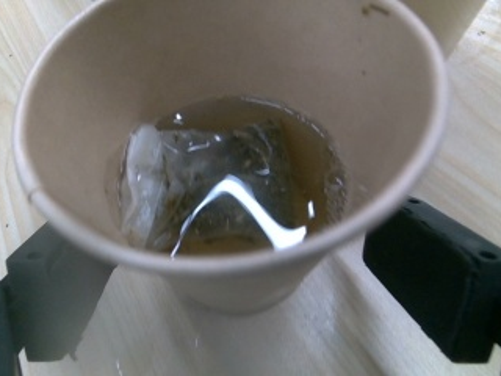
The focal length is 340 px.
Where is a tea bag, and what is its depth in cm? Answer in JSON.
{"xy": [180, 160], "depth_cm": 9.4}
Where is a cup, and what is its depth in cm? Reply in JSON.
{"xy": [340, 58], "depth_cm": 7.8}
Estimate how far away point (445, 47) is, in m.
0.133
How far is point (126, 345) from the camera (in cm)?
11.5
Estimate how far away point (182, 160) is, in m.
0.094
